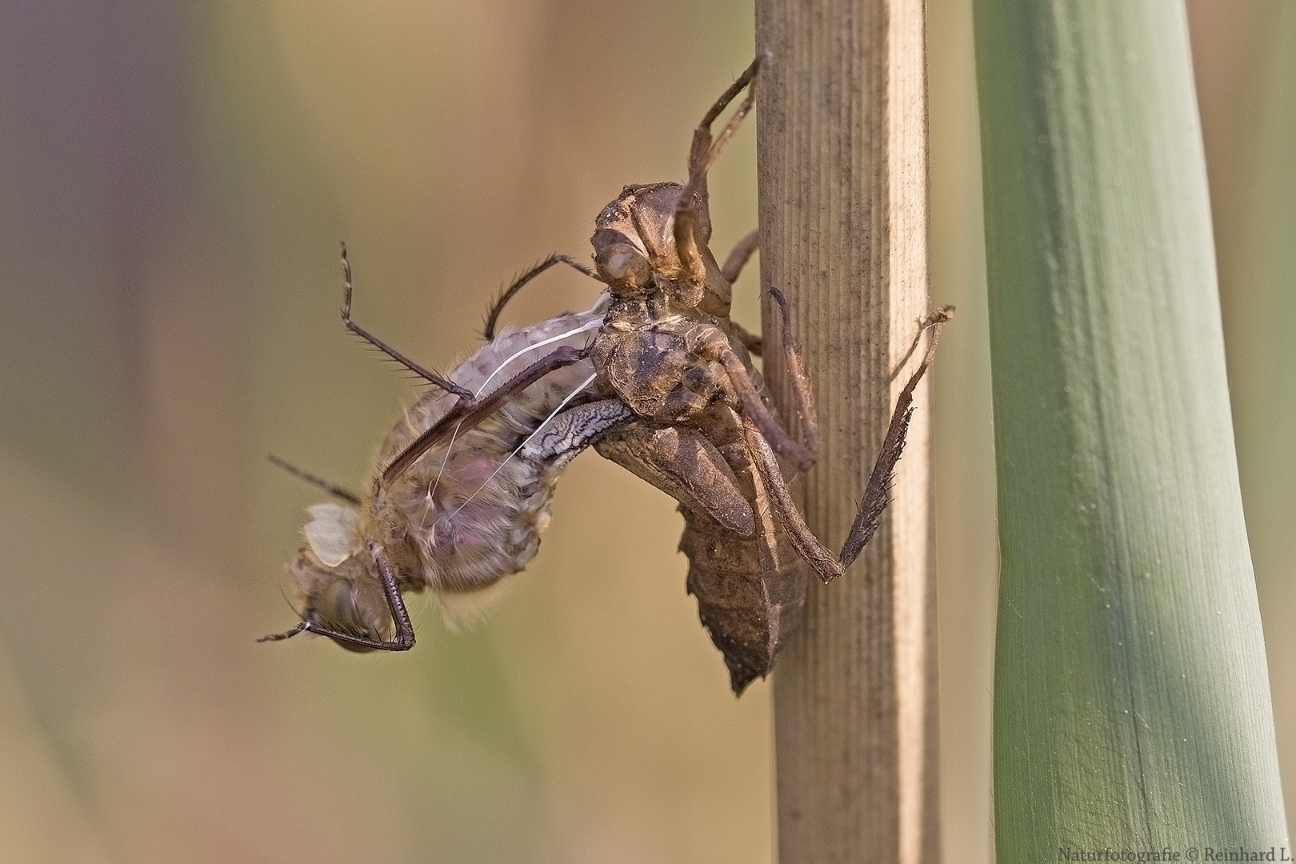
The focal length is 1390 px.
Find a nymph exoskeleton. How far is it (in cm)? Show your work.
Pixel: (719, 411)
Opposite edges: (652, 188), (766, 670)
Size in pixels = √((766 − 652)² + (670 − 188)²) = 495 px
Physical size ≈ 2.2 cm
Depth = focal length × physical size / size in pixels = 1390 × 2.2 / 495 = 6.2 cm
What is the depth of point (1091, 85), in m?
0.043
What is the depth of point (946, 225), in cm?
6.4
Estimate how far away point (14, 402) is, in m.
0.085
